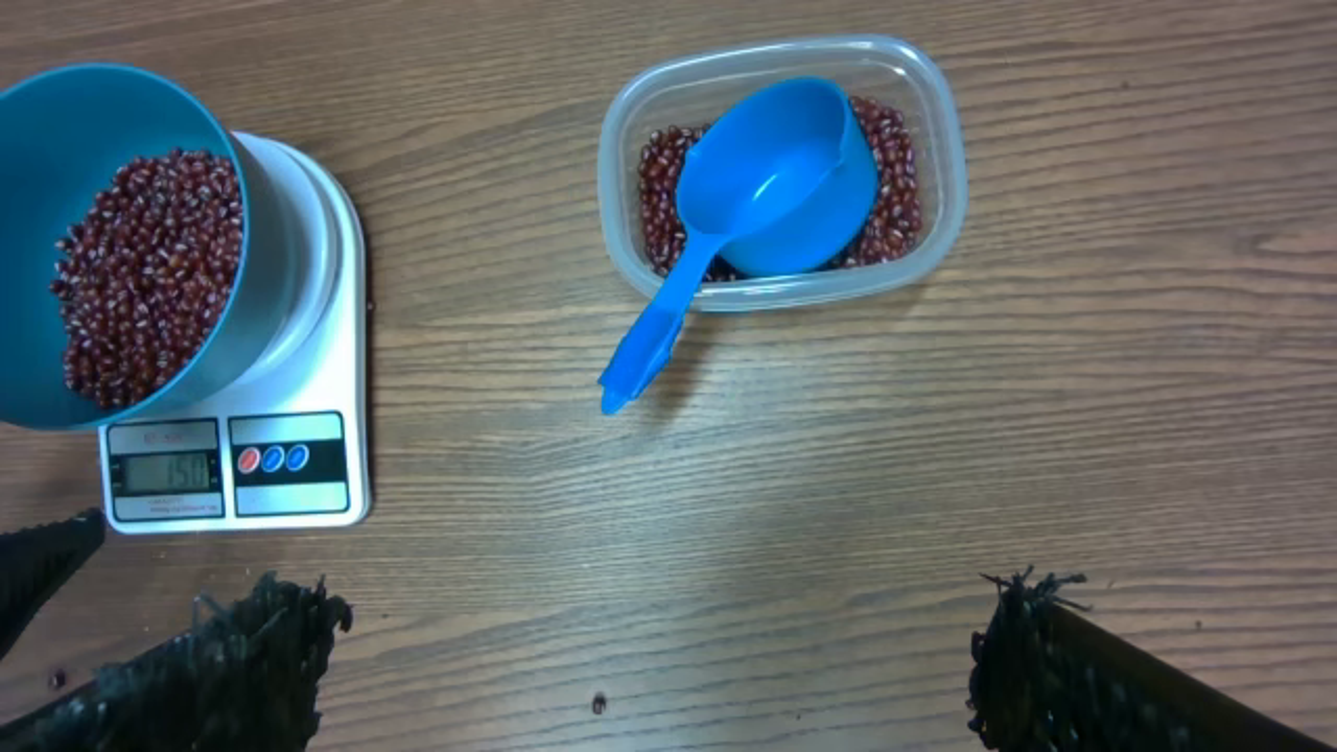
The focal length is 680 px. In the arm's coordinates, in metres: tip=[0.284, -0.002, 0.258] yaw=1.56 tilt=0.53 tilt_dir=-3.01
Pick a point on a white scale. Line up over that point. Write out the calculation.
White scale: at (247, 462)
Spot straight below the gripper: (707, 487)
Error right in the image: about -0.251 m
Error up in the image: about 0.011 m
Image right, in the arm's axes = (cos(yaw), sin(yaw)) = (cos(1.56), sin(1.56)) = (0.011, 1.000)
Image up, in the arm's axes = (-sin(yaw), cos(yaw)) = (-1.000, 0.011)
Move = error right * image right + error up * image up = -0.251 * (0.011, 1.000) + 0.011 * (-1.000, 0.011) = (-0.014, -0.251) m
Target = tip + move = (0.284, -0.002) + (-0.014, -0.251) = (0.270, -0.253) m
Distance to move = sqrt((-0.014)^2 + (-0.251)^2) = 0.251 m
Lined up before the move (within 0.02 m)? 0.251 >= 0.02, so no
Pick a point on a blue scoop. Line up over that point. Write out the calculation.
Blue scoop: at (778, 184)
Spot straight below the gripper: (707, 487)
Error right in the image: about 0.037 m
Error up in the image: about 0.154 m
Image right, in the arm's axes = (cos(yaw), sin(yaw)) = (cos(1.56), sin(1.56)) = (0.011, 1.000)
Image up, in the arm's axes = (-sin(yaw), cos(yaw)) = (-1.000, 0.011)
Move = error right * image right + error up * image up = 0.037 * (0.011, 1.000) + 0.154 * (-1.000, 0.011) = (-0.154, 0.039) m
Target = tip + move = (0.284, -0.002) + (-0.154, 0.039) = (0.130, 0.037) m
Distance to move = sqrt((-0.154)^2 + 0.039^2) = 0.159 m
Lined up before the move (within 0.02 m)? 0.159 >= 0.02, so no
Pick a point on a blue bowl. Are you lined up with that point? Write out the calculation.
Blue bowl: at (90, 115)
Spot straight below the gripper: (707, 487)
Error right in the image: about -0.301 m
Error up in the image: about 0.183 m
Image right, in the arm's axes = (cos(yaw), sin(yaw)) = (cos(1.56), sin(1.56)) = (0.011, 1.000)
Image up, in the arm's axes = (-sin(yaw), cos(yaw)) = (-1.000, 0.011)
Move = error right * image right + error up * image up = -0.301 * (0.011, 1.000) + 0.183 * (-1.000, 0.011) = (-0.186, -0.299) m
Target = tip + move = (0.284, -0.002) + (-0.186, -0.299) = (0.098, -0.301) m
Distance to move = sqrt((-0.186)^2 + (-0.299)^2) = 0.352 m
Lined up (within 0.02 m)? 0.352 >= 0.02, so no
